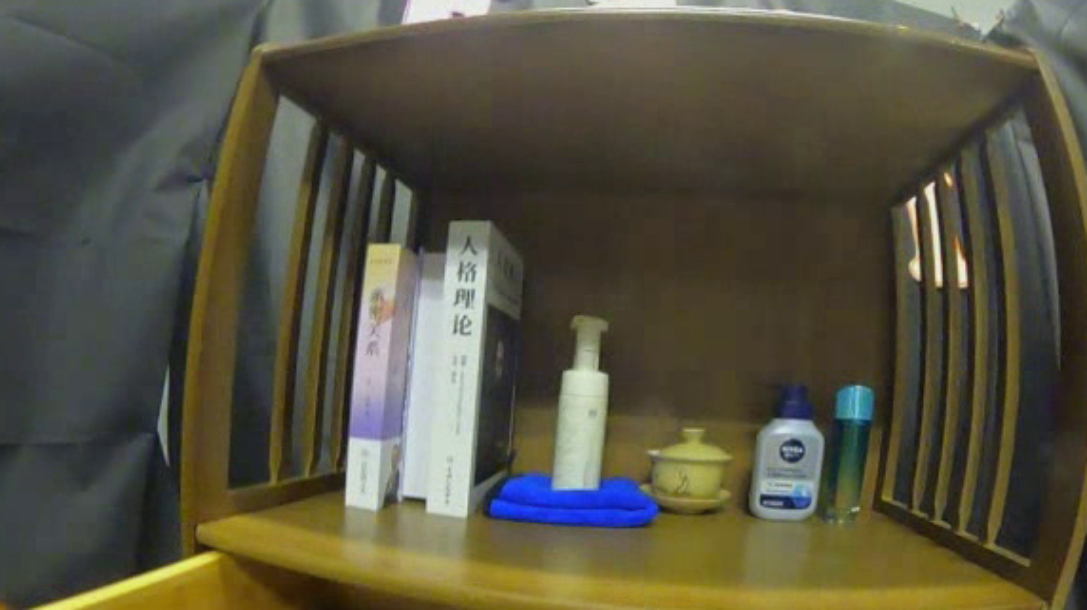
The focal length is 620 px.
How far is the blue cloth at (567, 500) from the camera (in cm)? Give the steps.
True size ≈ 12.9 cm
Edge pixels: (493, 499), (656, 503)
Size in the image = sqrt((656 - 493)^2 + (503 - 499)^2) = 163 px
Depth = focal length * true size / size in the image = 620 * 12.9 / 163 = 49.1 cm
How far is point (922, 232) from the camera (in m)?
0.482
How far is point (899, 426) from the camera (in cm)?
53.5
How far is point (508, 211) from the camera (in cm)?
68.7
